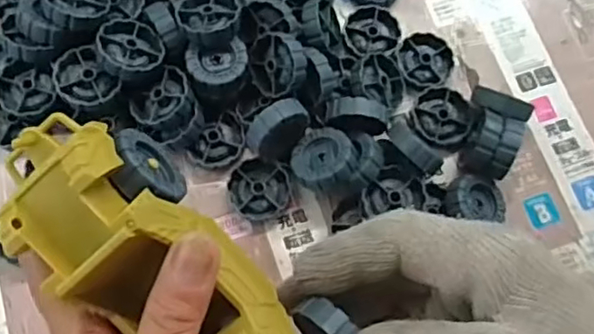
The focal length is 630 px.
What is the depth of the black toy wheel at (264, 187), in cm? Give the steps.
Endpoints: (227, 192), (294, 192)
True size ≈ 4.2 cm
Size in pixels = 294 - 227 = 67 px
Distance = focal length * true size / size in pixels = 630 * 4.2 / 67 = 39.5 cm
